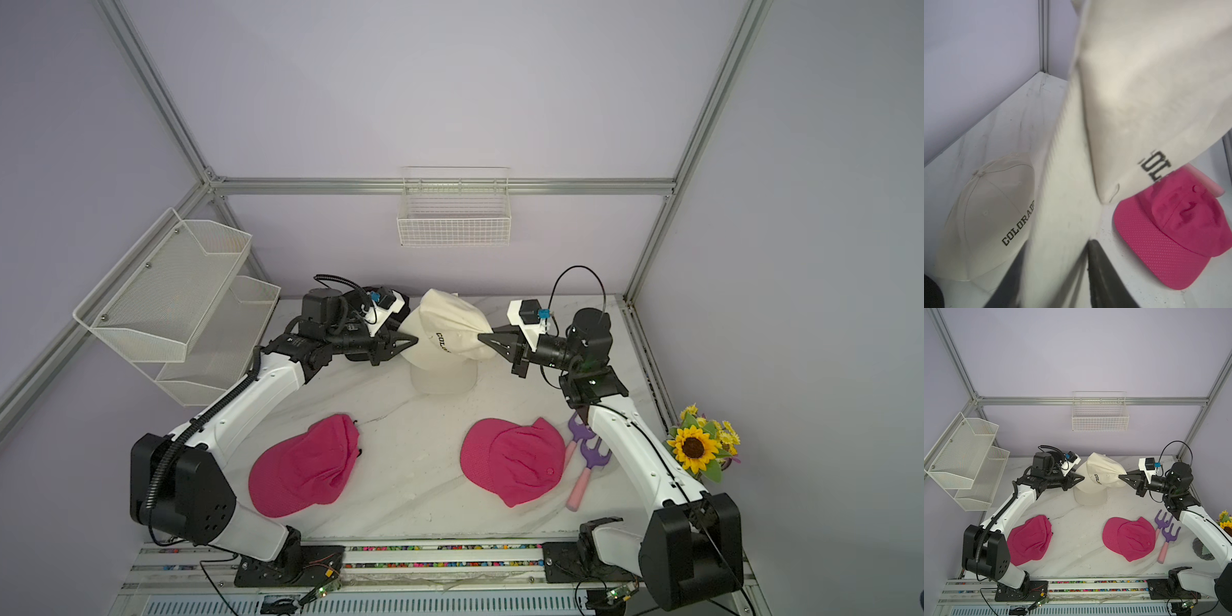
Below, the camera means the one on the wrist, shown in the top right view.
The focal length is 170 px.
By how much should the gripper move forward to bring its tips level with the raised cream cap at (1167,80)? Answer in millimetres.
roughly 14 mm

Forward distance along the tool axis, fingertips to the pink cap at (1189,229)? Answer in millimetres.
roughly 166 mm

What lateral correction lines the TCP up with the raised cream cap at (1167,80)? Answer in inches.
right 1.7 in

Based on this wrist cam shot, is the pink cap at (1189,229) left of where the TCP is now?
no

